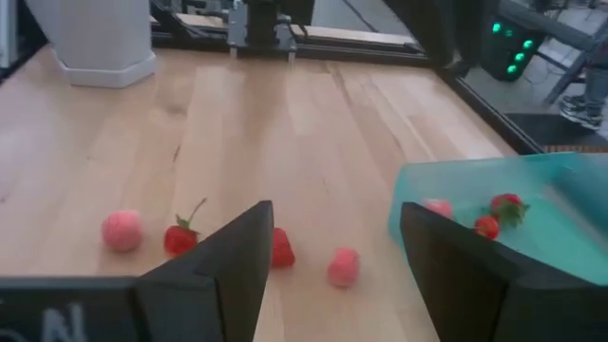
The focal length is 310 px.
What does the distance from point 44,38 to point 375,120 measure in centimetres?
53.5

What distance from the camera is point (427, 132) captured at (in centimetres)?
47.2

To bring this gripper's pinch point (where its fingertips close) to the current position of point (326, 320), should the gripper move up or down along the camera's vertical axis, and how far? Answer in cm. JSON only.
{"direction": "down", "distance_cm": 9.9}

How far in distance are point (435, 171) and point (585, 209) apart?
0.744 feet

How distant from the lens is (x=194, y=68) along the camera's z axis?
19.80 inches

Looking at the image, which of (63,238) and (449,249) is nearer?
(449,249)

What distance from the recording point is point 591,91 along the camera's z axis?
2692 mm

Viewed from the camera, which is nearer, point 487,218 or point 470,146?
point 487,218

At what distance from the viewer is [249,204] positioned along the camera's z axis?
314 mm

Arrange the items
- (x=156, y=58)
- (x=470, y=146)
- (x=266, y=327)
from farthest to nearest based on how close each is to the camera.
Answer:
(x=156, y=58) > (x=470, y=146) > (x=266, y=327)

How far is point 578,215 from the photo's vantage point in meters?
0.374

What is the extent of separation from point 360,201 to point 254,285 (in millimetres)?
264

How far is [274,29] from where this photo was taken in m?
0.562

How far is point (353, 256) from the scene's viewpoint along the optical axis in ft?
0.847

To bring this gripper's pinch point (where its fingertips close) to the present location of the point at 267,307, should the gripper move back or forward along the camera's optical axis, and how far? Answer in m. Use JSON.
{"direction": "forward", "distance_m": 0.131}

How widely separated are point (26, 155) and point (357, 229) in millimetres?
349

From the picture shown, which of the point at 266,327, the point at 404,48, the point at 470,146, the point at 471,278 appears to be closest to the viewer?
the point at 471,278

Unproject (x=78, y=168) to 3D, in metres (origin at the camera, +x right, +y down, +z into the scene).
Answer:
(-0.231, -0.001, 0.313)

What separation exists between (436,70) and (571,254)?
1.442 feet

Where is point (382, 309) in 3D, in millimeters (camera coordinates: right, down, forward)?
(65, 115, 254)

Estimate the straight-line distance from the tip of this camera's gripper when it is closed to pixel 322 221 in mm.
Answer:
207

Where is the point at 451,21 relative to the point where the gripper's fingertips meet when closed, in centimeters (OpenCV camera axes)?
(7.6, -10.6, 7.0)

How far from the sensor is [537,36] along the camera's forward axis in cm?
280.1

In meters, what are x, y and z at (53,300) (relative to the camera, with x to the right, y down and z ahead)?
(-0.029, 0.015, 0.035)

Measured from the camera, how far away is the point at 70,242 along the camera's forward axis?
0.254 metres

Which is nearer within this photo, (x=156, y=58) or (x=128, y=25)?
(x=128, y=25)
